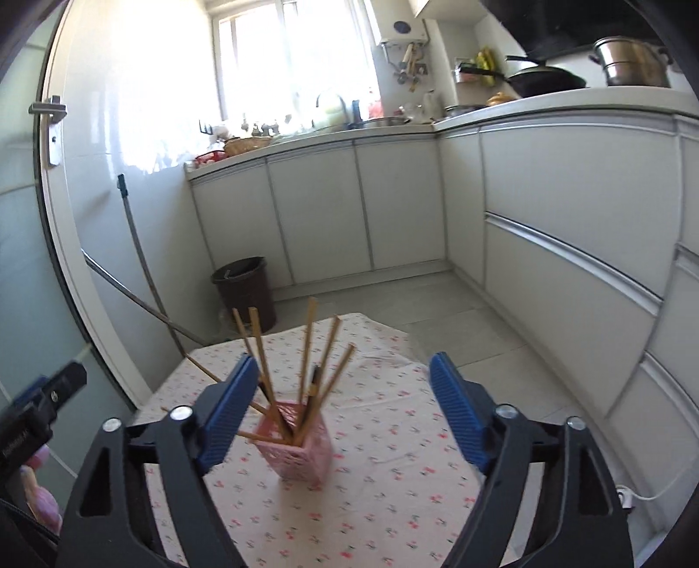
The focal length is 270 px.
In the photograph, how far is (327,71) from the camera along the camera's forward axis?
140.9 centimetres

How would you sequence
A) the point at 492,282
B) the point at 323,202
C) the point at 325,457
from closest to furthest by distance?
the point at 325,457, the point at 492,282, the point at 323,202

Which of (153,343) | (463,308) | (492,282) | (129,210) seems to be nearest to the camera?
(129,210)

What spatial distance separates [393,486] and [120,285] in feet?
2.456

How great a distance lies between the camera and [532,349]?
0.758 metres

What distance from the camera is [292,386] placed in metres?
0.480

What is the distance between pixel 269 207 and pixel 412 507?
122.9cm

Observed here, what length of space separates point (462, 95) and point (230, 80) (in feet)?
5.223

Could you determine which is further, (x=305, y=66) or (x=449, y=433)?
(x=305, y=66)

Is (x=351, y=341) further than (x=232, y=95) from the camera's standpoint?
No

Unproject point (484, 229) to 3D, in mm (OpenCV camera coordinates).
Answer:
(535, -229, 920)

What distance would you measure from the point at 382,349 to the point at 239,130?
1.721m

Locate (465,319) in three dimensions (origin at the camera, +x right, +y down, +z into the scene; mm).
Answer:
(489, 123, 1013)

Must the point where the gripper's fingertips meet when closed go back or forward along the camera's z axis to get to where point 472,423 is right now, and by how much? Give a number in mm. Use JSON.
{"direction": "back", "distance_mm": 62}

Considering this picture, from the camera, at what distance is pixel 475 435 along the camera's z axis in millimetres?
64

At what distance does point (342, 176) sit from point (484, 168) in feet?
2.054

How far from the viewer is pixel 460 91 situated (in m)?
1.155

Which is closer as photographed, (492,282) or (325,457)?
(325,457)

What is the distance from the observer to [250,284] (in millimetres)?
1055

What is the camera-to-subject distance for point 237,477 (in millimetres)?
310

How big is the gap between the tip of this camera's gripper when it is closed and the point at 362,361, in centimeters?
40.0

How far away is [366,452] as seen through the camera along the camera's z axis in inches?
13.29

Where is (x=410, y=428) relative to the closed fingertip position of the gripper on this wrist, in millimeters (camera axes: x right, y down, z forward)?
(98, 175, 231)

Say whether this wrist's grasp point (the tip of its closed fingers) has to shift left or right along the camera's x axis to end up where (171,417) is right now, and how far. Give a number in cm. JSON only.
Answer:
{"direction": "left", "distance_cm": 5.4}

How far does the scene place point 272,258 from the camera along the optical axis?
1.300 meters

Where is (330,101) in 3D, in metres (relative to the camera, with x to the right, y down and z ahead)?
(-0.086, -1.114, 1.323)

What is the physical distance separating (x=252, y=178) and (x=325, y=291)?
2.235ft
